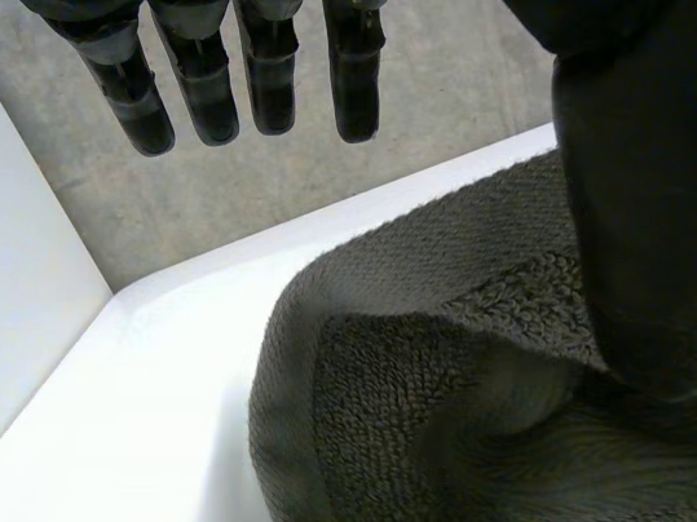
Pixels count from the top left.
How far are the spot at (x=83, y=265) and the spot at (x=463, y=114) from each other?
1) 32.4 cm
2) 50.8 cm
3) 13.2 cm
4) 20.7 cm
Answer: 2
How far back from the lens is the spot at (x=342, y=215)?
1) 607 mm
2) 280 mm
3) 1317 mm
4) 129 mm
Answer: 1
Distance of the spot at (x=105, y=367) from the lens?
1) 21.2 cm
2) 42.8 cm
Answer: 2
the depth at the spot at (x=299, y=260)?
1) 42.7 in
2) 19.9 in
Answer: 2
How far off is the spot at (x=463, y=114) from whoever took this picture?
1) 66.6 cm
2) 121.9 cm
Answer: 1
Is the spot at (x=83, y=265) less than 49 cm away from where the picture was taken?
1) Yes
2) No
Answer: 2
